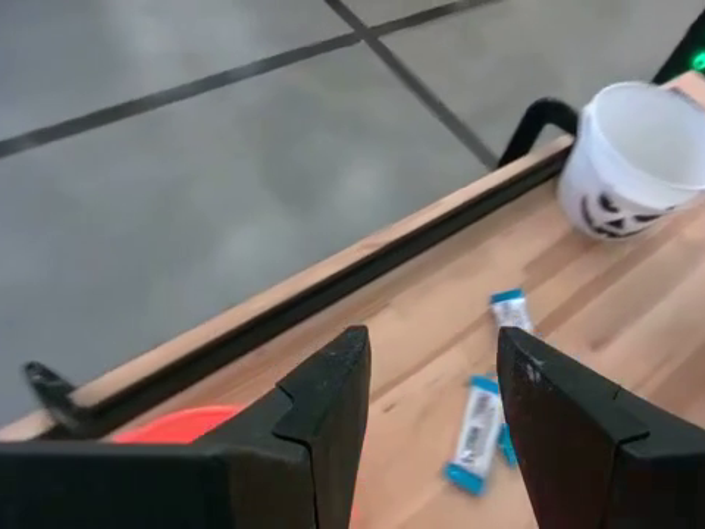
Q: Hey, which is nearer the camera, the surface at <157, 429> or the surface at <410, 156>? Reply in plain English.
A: It looks like the surface at <157, 429> is nearer.
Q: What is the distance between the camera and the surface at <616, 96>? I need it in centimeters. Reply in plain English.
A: The surface at <616, 96> sits about 47.7 centimeters away.
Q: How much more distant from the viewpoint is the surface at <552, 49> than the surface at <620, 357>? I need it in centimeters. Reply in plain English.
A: 172.4 centimeters more distance.
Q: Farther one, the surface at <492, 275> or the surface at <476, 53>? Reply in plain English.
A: My answer is the surface at <476, 53>.
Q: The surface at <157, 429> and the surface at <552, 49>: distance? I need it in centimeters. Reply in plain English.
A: I'd say 243.6 centimeters.
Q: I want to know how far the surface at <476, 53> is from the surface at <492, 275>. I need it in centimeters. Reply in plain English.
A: They're about 191.9 centimeters apart.
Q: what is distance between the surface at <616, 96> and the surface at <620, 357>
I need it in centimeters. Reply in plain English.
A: Looks like 27.2 centimeters.
